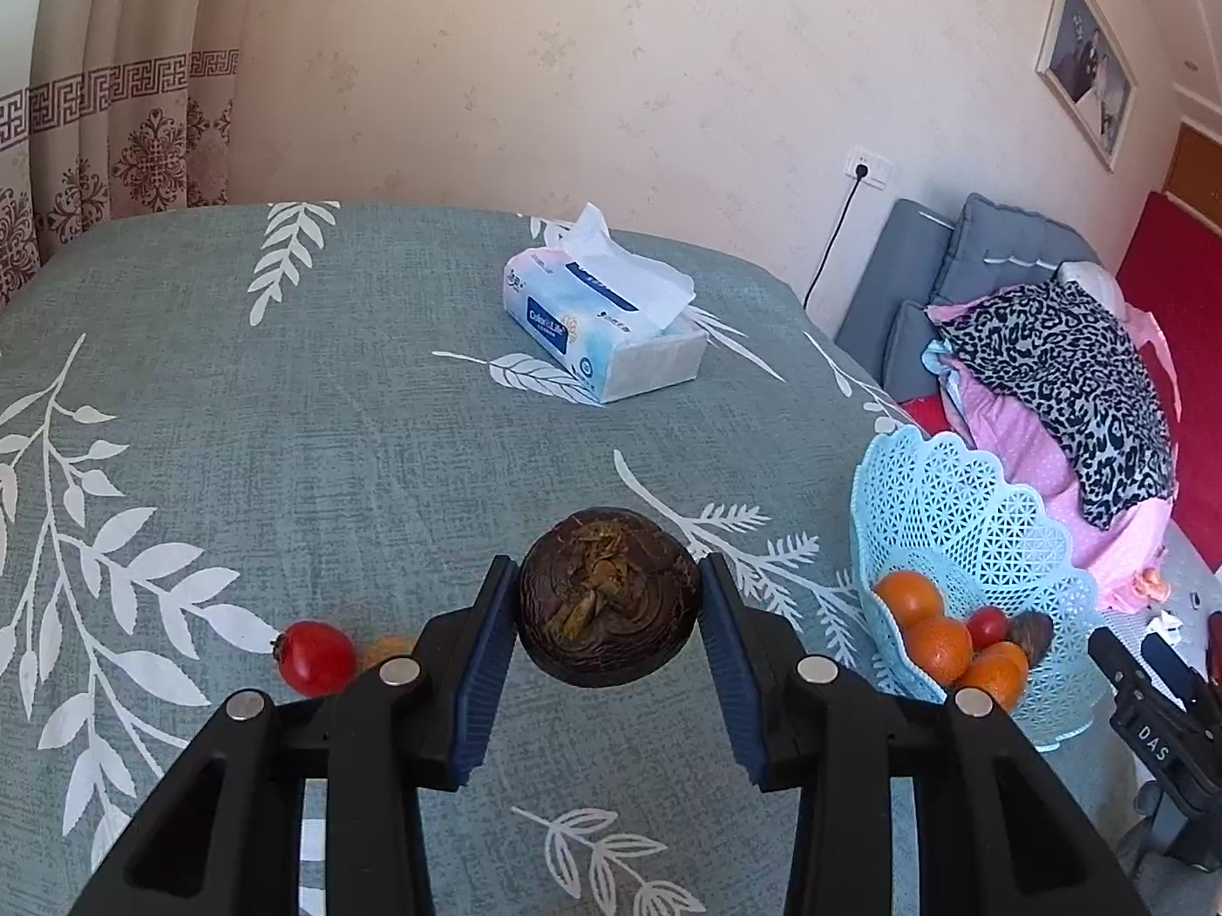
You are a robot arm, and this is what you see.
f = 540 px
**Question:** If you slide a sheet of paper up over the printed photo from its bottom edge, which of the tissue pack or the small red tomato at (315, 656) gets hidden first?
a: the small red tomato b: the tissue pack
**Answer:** a

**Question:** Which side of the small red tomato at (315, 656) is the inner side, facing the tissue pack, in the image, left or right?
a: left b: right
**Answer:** b

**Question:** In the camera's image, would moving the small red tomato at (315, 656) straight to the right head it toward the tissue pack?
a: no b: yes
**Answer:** b

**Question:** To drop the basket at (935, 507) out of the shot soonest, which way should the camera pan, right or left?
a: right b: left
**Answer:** b

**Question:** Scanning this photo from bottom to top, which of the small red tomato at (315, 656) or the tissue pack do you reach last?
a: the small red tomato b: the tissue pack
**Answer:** b

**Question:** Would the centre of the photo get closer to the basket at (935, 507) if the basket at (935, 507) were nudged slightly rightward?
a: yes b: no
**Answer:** b

